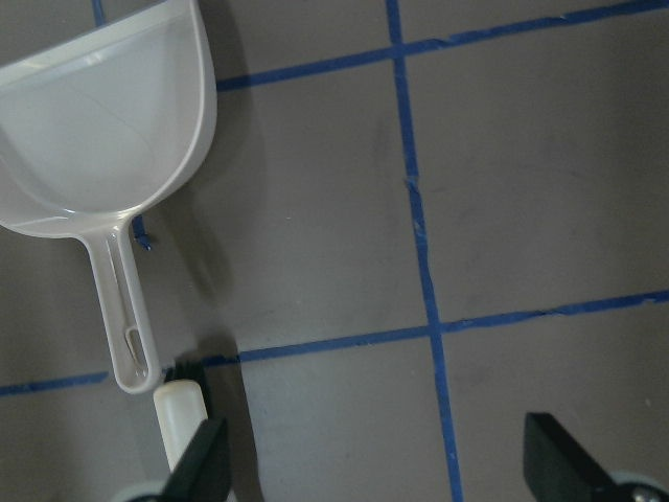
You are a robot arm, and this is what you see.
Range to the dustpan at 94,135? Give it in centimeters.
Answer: 43.6 cm
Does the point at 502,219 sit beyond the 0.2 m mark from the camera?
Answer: Yes
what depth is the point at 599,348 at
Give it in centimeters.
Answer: 43.0 cm
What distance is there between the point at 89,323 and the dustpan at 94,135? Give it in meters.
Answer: 0.177 m
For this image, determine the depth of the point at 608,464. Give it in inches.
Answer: 17.5 in
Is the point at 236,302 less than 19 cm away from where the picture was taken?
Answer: No
